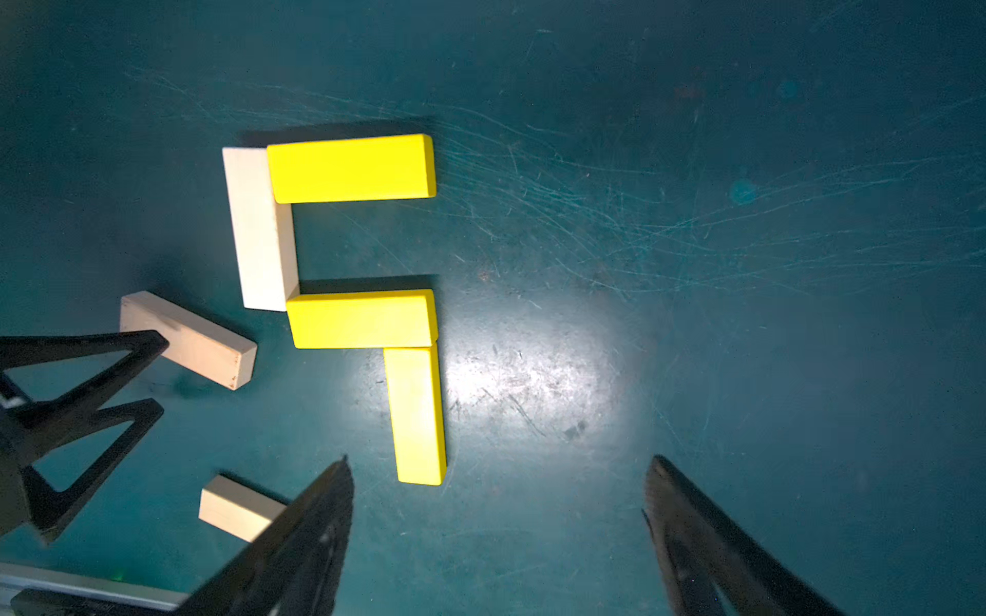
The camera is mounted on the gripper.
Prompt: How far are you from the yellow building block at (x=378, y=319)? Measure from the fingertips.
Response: ~5.2 inches

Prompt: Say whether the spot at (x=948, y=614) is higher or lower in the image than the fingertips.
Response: lower

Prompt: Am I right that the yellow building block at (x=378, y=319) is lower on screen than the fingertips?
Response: no

